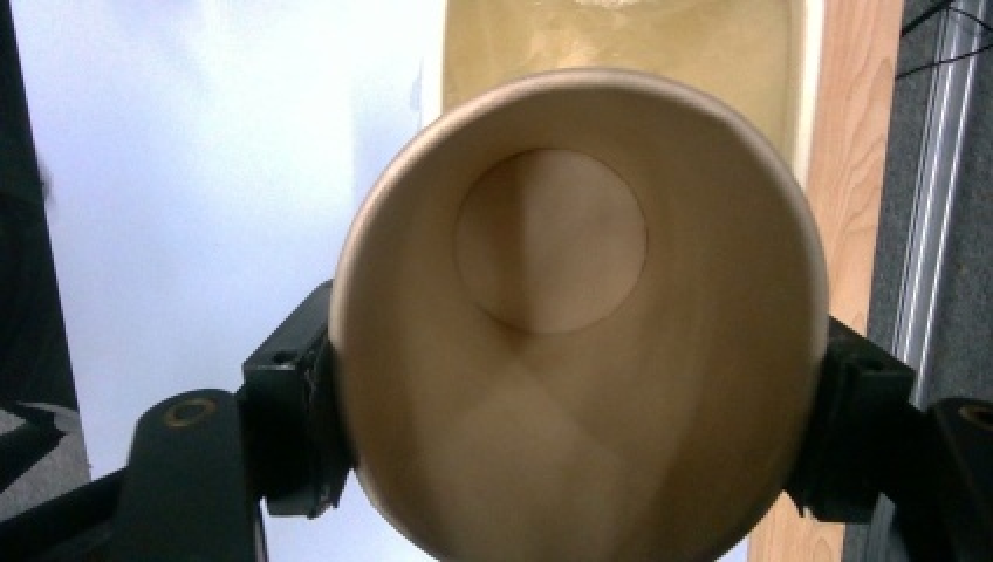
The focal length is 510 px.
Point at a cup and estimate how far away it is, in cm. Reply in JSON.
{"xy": [579, 310], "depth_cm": 16.0}
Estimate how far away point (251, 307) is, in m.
0.353
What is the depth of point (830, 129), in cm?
37.6
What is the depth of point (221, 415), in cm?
6.5
